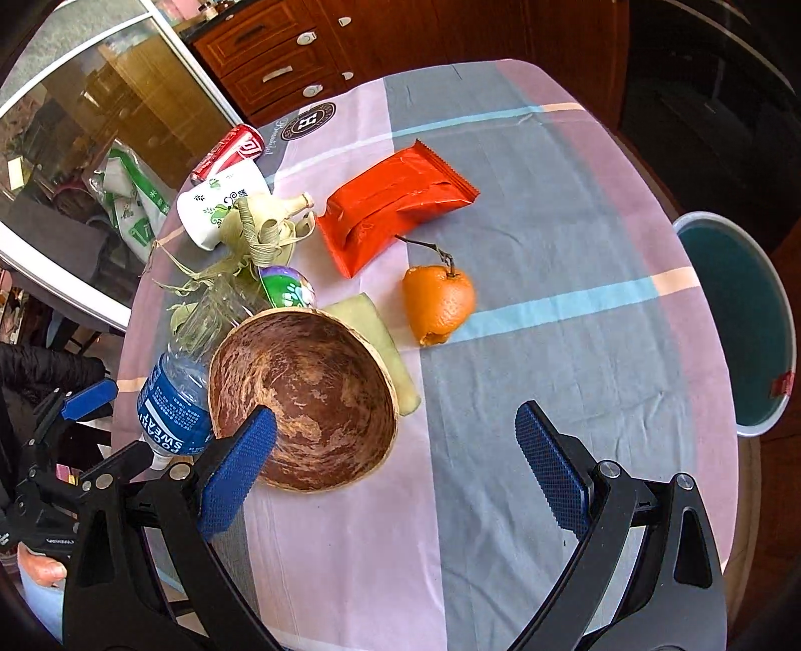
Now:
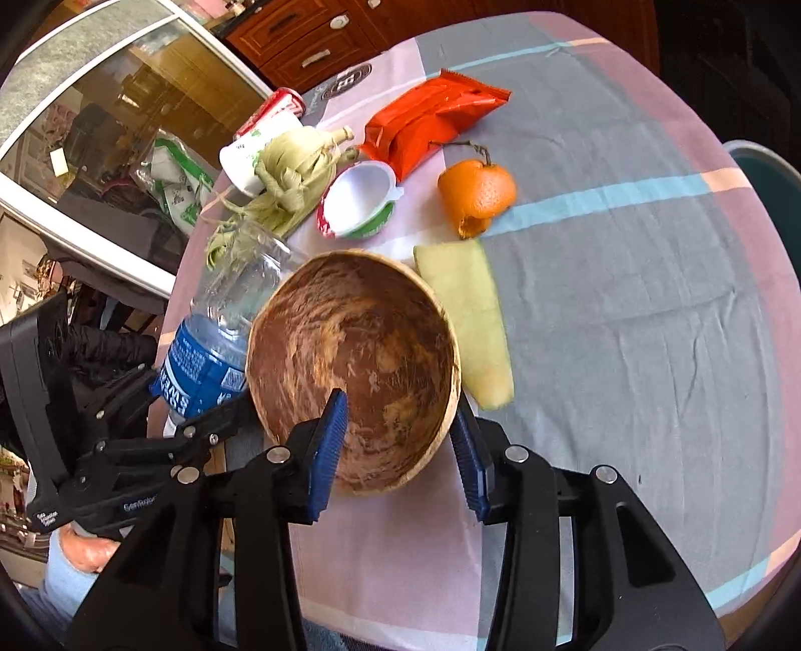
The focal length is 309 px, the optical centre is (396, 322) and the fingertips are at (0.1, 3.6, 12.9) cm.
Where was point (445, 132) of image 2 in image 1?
[409, 227]
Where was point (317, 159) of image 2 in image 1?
[280, 232]
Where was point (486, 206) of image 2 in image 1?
[447, 323]
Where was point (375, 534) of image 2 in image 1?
[355, 584]
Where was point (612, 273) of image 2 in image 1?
[553, 383]
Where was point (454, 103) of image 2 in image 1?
[421, 199]
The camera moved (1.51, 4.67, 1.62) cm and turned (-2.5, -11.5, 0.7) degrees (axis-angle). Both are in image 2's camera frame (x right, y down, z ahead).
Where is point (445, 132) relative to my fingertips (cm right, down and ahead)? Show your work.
Same point in image 1: (409, 227)
Lens distortion: too large to triangulate
Depth ≈ 16.9 cm
Right of the camera ≈ 3.1 cm
Down from the camera ≈ -12.2 cm
From the fingertips = (right, down, depth) − fingertips = (3.1, -12.2, 16.9) − (0.1, 3.6, 12.9) = (3.0, -15.8, 4.0) cm
If I closed now, would that point be between the fingertips? no
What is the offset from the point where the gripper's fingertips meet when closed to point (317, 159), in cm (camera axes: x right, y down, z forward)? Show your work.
Same point in image 1: (280, 232)
Lens distortion: too large to triangulate
Depth ≈ 18.9 cm
Right of the camera ≈ -5.5 cm
Down from the camera ≈ -11.4 cm
From the fingertips = (right, down, depth) − fingertips = (-5.5, -11.4, 18.9) − (0.1, 3.6, 12.9) = (-5.6, -15.0, 6.0) cm
If I closed now, would that point be between the fingertips? no
